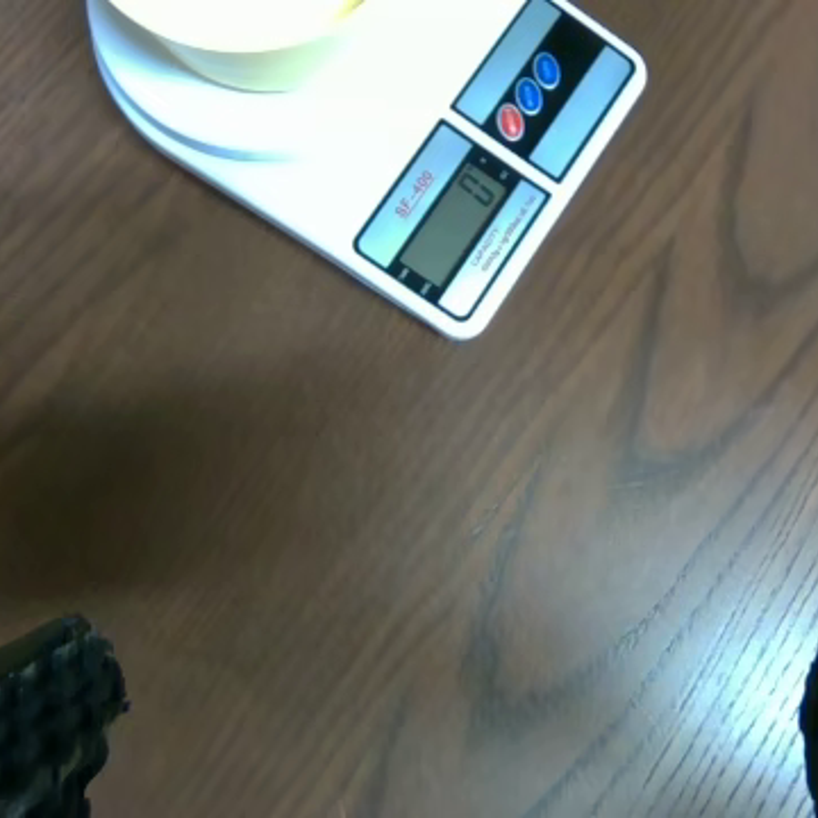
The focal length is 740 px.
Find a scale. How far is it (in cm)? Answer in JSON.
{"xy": [412, 162], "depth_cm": 30.0}
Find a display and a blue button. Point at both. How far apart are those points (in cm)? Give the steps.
Display: pixel (469, 203), depth: about 30.2 cm
Blue button: pixel (544, 64), depth: about 31.3 cm
Gap in the image plane: about 7.0 cm
Depth gap = 31.3 - 30.2 = 1.1 cm
Distance = sqrt(gap in the image plane^2 + depth gap^2) = sqrt(7.0^2 + 1.1^2) = 7.1 cm
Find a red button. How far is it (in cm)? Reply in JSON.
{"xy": [510, 114], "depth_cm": 30.9}
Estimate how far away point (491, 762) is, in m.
0.28
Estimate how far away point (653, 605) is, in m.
0.30
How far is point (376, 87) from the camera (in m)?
0.30
